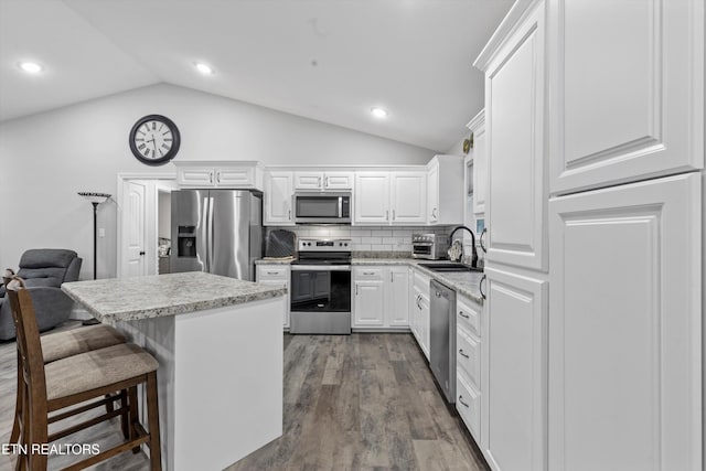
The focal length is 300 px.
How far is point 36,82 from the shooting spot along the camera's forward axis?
376 cm

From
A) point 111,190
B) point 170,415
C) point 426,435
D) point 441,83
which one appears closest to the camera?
point 170,415

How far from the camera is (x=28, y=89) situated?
386 centimetres

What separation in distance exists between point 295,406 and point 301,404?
0.05 metres

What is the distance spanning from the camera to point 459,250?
3500mm

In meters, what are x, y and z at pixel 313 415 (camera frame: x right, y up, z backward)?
(-0.27, -1.22, -2.07)

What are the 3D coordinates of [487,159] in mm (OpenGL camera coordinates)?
(703, 399, -1599)

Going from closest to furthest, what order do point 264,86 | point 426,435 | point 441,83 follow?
point 426,435
point 441,83
point 264,86

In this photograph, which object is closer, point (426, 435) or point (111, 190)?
point (426, 435)

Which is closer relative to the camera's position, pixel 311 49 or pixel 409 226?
pixel 311 49

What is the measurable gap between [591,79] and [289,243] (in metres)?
3.87

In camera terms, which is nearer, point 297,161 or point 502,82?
point 502,82

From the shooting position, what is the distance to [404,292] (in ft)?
12.4

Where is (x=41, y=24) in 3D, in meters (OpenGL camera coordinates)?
(-3.08, 2.09, -3.02)

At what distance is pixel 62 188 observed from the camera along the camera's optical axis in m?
4.41

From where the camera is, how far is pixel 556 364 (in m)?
1.00

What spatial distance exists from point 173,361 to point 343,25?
93.3 inches

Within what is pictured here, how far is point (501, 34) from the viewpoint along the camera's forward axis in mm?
1364

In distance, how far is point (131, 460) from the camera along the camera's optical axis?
1637 mm

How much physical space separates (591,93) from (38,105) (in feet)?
20.4

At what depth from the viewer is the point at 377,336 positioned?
3.73m

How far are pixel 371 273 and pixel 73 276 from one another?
13.1 feet

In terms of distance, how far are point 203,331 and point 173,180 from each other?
3797mm
